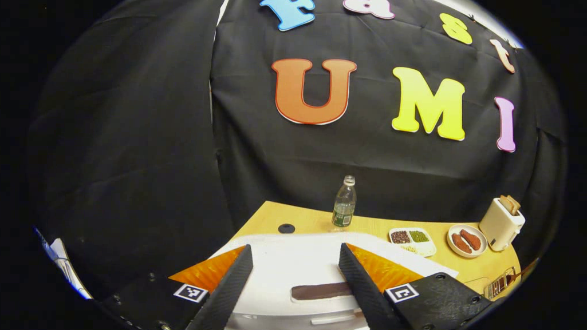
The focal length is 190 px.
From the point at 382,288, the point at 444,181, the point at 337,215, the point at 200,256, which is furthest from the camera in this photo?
the point at 200,256

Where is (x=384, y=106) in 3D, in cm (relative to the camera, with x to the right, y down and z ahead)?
(30.9, -23.1, 54.3)

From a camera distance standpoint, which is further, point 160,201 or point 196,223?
point 196,223

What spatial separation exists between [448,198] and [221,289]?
2.832 feet

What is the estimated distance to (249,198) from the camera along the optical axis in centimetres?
77.7

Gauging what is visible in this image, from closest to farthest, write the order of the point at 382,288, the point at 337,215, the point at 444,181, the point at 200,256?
1. the point at 382,288
2. the point at 337,215
3. the point at 444,181
4. the point at 200,256

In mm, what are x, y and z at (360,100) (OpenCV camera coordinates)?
(225, -252, 557)

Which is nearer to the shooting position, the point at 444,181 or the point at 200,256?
the point at 444,181

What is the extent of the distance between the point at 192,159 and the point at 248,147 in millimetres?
230

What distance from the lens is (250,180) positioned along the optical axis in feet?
2.457

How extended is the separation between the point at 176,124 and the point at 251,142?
0.973ft

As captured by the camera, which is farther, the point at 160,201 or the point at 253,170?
the point at 253,170

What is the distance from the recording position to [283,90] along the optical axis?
1.976 feet

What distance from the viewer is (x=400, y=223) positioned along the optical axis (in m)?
0.519

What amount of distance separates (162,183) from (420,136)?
94.6cm

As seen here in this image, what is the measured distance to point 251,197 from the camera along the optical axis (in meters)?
0.775

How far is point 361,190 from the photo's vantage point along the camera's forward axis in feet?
2.123

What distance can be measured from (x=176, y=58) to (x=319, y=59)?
0.528 m

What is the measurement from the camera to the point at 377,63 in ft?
1.643

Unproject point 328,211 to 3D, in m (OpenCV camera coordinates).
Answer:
(0.138, 0.211, 0.693)

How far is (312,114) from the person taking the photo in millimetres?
605

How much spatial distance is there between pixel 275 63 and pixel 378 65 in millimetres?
369

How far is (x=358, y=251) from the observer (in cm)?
12.8
